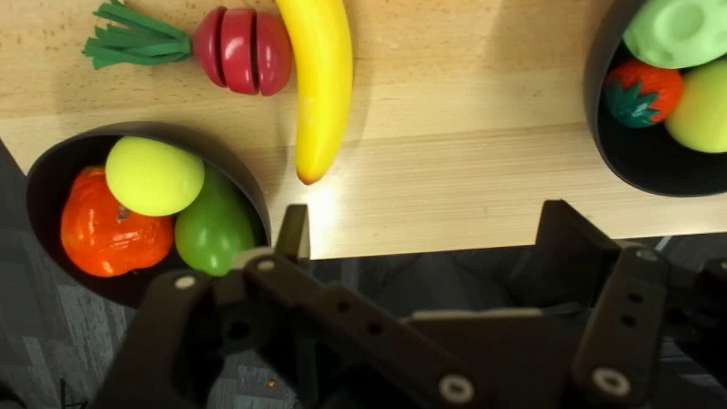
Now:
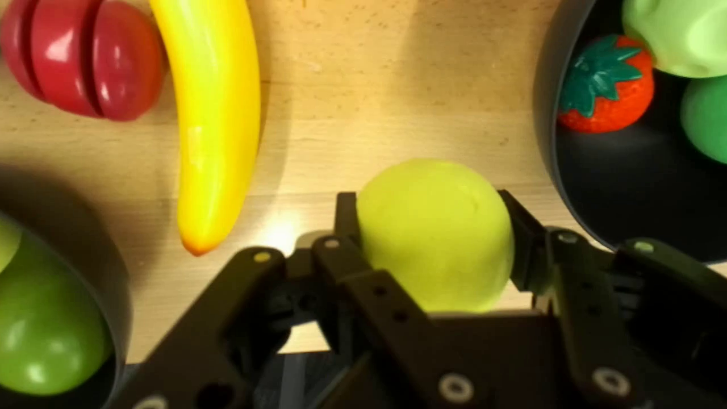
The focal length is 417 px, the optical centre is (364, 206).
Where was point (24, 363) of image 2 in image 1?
[208, 255]
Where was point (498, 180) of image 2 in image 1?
[532, 124]
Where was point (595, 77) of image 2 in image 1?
moved
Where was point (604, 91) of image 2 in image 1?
moved
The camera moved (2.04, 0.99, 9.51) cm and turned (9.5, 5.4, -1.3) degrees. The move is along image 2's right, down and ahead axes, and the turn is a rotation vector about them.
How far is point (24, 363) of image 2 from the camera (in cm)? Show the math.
In image 1: (208, 255)
Lens distortion: small
With the camera's turn undone = (208, 255) rotated by (-9.5, -5.4, 1.3) degrees = (153, 327)
Parallax in x = 153 - 24 = 129 px
Pixels from centre = 153 - 364 = -211 px
Depth = (focal length * move right - pixels from centre * move ahead) / parallax = (417 * 2.04 - (-211) * 9.51) / 129 = (850.68 - (-2006.61)) / 129 = 2857.29 / 129 = 22.1 cm
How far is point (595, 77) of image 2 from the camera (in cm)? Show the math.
In image 1: it moved, so can't triangulate
Depth by eye: about 21.3 cm
